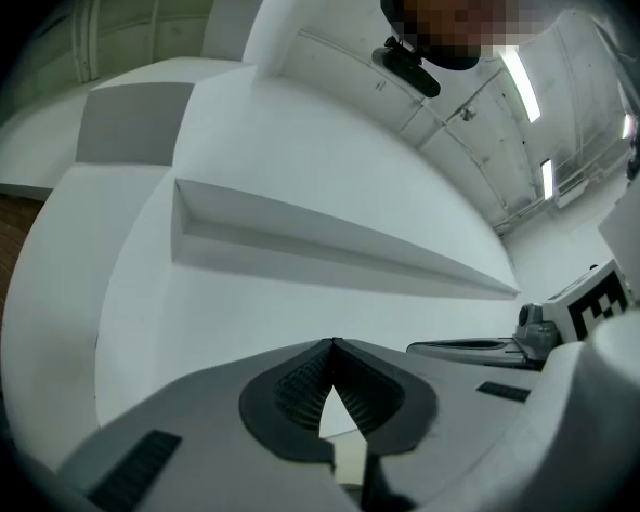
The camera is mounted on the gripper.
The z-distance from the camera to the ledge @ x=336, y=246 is 56.7 cm.
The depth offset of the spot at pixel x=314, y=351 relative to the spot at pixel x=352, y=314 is -40.3 cm.
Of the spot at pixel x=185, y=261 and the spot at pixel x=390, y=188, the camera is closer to the spot at pixel x=185, y=261.
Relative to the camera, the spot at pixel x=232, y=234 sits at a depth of 45.1 cm.
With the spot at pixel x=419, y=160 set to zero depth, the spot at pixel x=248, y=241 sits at -84.7 cm.
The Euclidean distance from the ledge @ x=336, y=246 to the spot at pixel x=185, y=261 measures 45.9 cm.
